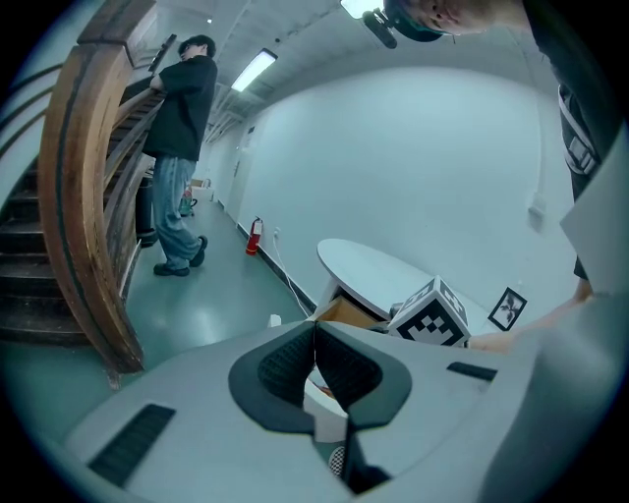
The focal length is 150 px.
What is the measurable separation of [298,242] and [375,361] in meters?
1.341

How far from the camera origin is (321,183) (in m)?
1.188

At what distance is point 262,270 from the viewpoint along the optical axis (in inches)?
64.00

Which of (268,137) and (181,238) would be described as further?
(268,137)

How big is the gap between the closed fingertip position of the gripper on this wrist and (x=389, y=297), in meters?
0.261

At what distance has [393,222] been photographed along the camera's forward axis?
0.810 m

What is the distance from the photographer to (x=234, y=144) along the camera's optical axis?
3.229 m

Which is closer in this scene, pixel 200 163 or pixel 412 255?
pixel 412 255

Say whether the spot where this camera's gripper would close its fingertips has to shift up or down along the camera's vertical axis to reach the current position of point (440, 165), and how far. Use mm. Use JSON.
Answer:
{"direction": "up", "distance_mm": 501}

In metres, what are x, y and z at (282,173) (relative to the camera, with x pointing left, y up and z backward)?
(0.350, 0.845, -1.585)

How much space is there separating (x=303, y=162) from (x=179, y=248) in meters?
1.339

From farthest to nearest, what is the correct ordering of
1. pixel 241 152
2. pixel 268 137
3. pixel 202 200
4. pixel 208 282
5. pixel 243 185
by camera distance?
1. pixel 202 200
2. pixel 241 152
3. pixel 243 185
4. pixel 268 137
5. pixel 208 282

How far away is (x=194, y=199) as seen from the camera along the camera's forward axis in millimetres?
2374

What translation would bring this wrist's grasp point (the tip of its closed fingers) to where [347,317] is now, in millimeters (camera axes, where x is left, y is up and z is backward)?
(-106, -183, -356)

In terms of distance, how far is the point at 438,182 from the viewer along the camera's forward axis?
625mm

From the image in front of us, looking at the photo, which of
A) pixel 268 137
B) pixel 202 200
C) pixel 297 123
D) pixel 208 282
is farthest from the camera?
pixel 202 200

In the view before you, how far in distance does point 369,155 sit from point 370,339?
1.127m

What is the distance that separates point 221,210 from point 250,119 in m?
2.264

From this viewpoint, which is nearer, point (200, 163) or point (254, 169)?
point (254, 169)

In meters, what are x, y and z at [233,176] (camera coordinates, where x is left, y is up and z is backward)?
(1.801, 1.604, -2.952)

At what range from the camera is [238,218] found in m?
2.525

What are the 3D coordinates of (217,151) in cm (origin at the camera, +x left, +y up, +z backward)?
(333.8, 334.6, -416.2)

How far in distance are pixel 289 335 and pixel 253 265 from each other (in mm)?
1716

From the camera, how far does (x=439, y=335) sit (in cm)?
11.3

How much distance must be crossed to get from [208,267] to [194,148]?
1.087 m

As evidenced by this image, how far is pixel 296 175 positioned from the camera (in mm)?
1420

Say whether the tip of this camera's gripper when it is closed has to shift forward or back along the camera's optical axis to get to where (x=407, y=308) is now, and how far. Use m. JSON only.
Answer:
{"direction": "forward", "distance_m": 0.036}
